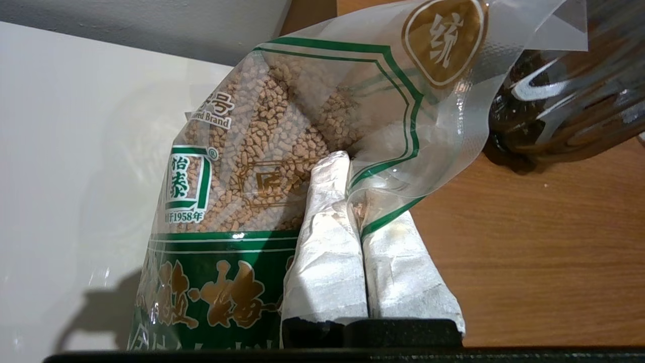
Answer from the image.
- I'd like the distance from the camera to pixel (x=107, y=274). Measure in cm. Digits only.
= 19.9
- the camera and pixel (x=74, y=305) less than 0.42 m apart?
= Yep.
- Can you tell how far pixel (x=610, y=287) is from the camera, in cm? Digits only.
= 14.2
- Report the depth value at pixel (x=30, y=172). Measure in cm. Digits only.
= 19.7
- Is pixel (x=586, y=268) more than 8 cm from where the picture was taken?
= Yep.
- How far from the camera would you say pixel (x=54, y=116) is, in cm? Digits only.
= 20.9
